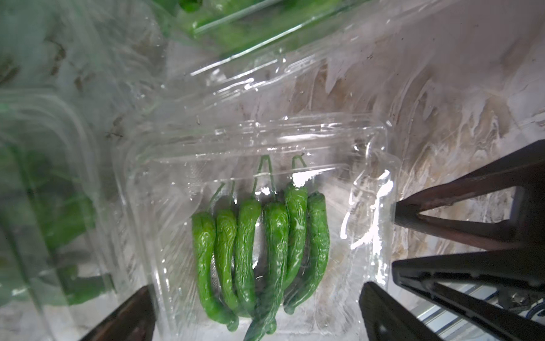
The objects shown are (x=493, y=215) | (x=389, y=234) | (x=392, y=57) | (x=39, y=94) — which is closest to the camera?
(x=39, y=94)

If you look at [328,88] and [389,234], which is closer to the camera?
[328,88]

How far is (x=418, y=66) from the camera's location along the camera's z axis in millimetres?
173

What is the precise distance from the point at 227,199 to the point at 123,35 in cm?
11.4

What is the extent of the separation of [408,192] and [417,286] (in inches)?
4.41

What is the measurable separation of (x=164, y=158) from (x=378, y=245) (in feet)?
0.66

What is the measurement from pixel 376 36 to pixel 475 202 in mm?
188

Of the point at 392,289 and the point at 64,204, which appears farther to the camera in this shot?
the point at 392,289

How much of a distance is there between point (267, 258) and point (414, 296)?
177 millimetres

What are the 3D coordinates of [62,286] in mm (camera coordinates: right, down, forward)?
(-148, 76, 134)

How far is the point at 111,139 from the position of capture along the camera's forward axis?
4.95 inches

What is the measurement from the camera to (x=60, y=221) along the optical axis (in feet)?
0.41

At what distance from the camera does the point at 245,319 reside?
17.8cm

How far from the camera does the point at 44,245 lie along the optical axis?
0.13 metres

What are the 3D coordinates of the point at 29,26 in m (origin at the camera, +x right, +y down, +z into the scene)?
(-0.131, -0.073, 0.105)

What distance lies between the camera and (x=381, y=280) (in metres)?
0.21

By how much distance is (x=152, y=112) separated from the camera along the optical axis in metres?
0.13

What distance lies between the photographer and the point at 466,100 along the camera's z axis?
0.19m

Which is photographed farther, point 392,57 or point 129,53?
point 392,57

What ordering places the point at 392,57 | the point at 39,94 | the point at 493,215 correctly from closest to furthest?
1. the point at 39,94
2. the point at 392,57
3. the point at 493,215

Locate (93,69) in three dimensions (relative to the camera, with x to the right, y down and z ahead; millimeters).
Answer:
(-105, -55, 117)

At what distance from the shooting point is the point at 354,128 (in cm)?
17.0

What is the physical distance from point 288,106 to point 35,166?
0.17 m
